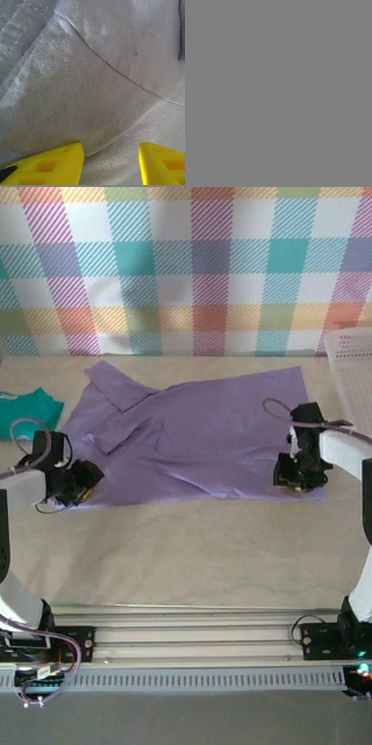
**Question:** How far do I need to slide sideways to line up with the t-shirt at (103, 77)? Measure in centimetres.
**Answer:** left 0.4cm

**Question:** The t-shirt at (103, 77): still ahead of the fingertips after they advance 3cm in the direction they face? Yes or no?
**Answer:** no

